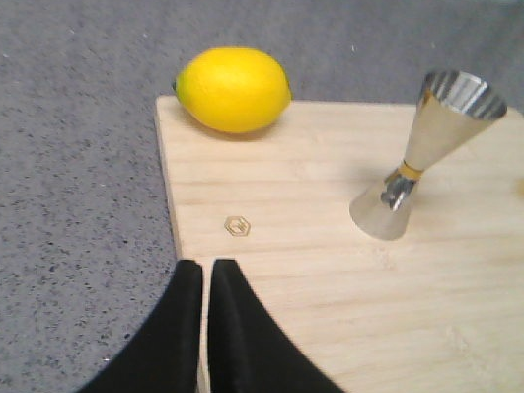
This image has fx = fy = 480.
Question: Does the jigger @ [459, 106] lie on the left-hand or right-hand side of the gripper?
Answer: Right!

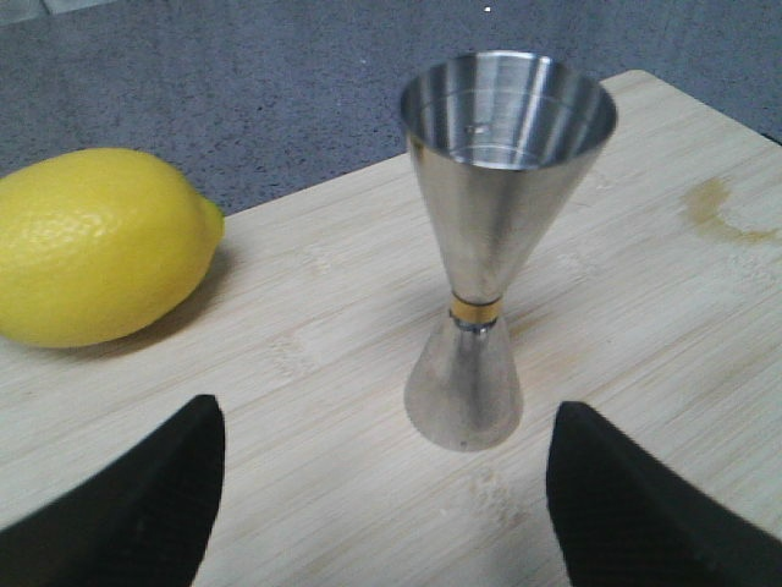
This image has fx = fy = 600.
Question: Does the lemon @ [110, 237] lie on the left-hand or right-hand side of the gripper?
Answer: Left!

